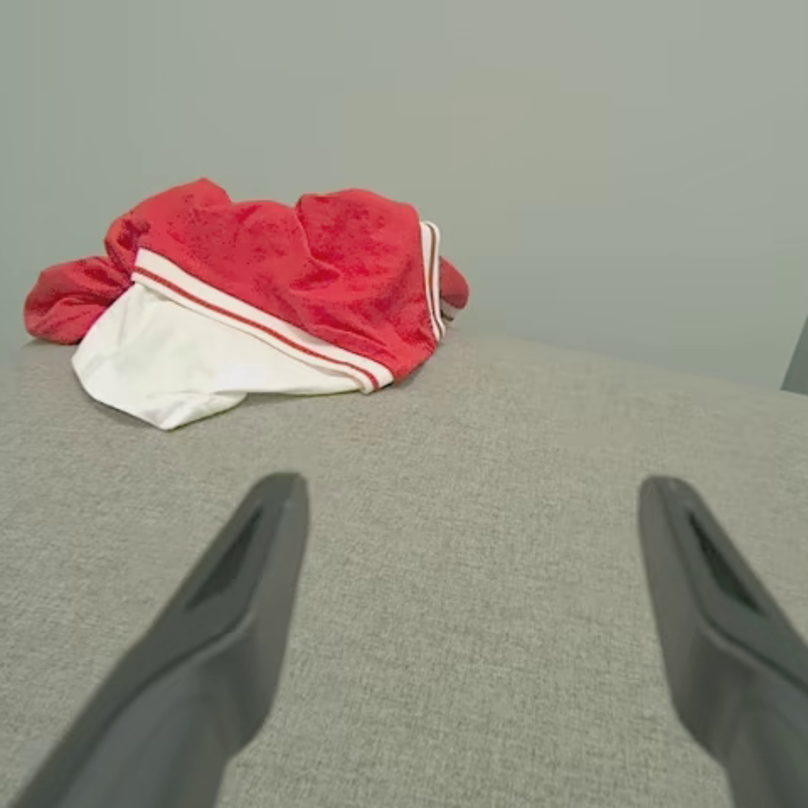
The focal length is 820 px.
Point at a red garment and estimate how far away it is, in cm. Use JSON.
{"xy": [320, 263], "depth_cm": 44.2}
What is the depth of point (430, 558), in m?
0.30
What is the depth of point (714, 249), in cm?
74.3
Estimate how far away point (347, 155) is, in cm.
76.3
